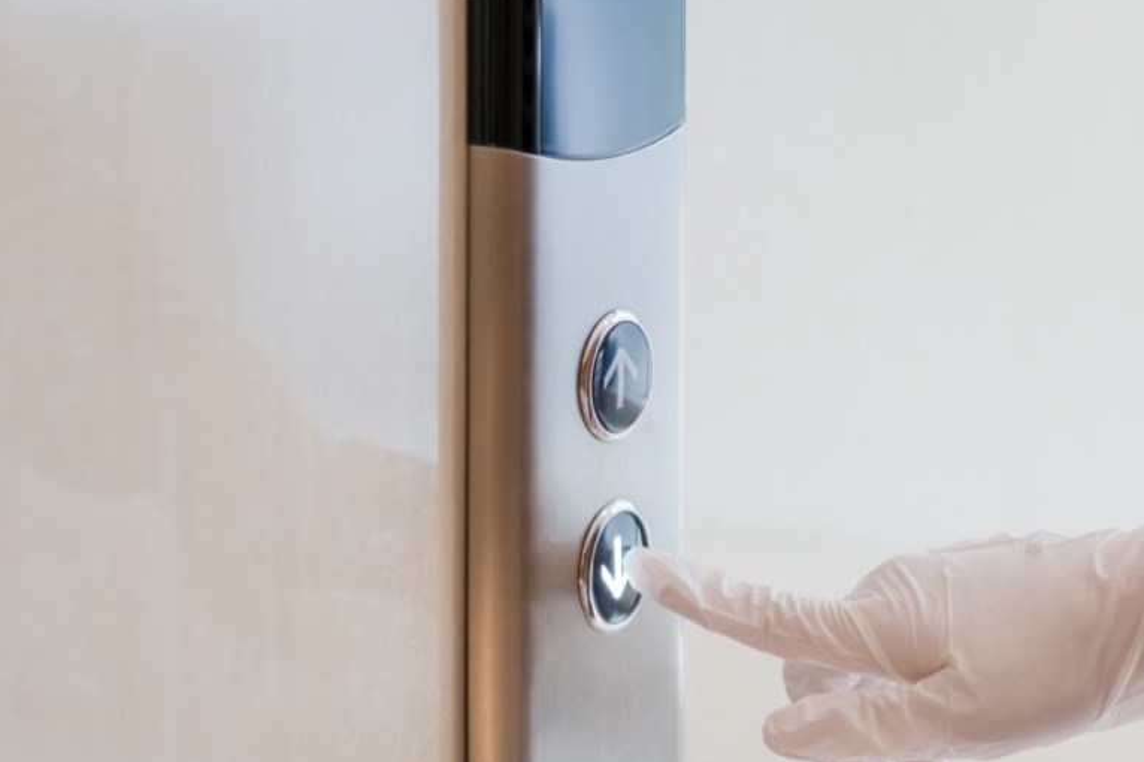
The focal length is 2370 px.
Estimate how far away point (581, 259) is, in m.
0.65
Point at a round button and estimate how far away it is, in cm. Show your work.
Position in the image: (610, 565)
Opposite edges: (604, 628), (617, 501)
Size in pixels = sqrt((617 - 604)^2 + (628 - 501)^2) = 128 px
Physical size: about 3.6 cm
Depth = focal length * physical size / size in pixels = 2370 * 3.6 / 128 = 66.7 cm
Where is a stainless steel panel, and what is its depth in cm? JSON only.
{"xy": [542, 502], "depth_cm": 64.6}
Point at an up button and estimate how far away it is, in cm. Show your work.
Position in the image: (614, 375)
Opposite edges: (607, 438), (622, 311)
Size in pixels = sqrt((622 - 607)^2 + (438 - 311)^2) = 128 px
Physical size: about 3.6 cm
Depth = focal length * physical size / size in pixels = 2370 * 3.6 / 128 = 66.7 cm
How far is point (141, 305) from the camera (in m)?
0.54
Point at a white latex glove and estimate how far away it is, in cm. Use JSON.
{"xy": [1029, 634], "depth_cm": 69.2}
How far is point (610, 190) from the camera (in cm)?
65.8
